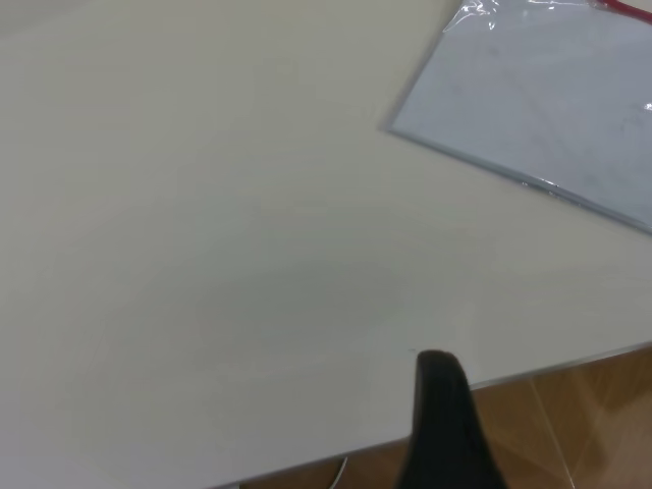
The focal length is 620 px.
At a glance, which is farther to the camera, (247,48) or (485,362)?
(247,48)

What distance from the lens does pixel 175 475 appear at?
0.435m

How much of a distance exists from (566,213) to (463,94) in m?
0.143

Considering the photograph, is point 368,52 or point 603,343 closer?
point 603,343

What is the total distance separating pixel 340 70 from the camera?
1.936ft

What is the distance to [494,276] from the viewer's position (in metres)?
0.495

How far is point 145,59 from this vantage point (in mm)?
602

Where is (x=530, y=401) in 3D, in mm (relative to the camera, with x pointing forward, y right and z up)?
(1293, 406, -309)

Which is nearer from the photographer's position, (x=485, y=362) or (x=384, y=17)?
(x=485, y=362)

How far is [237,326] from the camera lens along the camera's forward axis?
0.481 metres

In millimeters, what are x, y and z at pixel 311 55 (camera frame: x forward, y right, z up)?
(599, -21, 188)

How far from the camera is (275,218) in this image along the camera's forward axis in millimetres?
523

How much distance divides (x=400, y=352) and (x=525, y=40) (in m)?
0.328

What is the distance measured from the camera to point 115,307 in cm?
49.1

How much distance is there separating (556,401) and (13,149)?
111.1 centimetres

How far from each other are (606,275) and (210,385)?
317 mm

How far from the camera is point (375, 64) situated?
23.32 inches

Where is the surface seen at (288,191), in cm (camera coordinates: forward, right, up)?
(53.4, -3.8, 5.2)

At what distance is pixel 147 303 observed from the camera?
491mm

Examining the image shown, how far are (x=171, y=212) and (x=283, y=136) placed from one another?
4.73 inches

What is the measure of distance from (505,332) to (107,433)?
30.0 cm
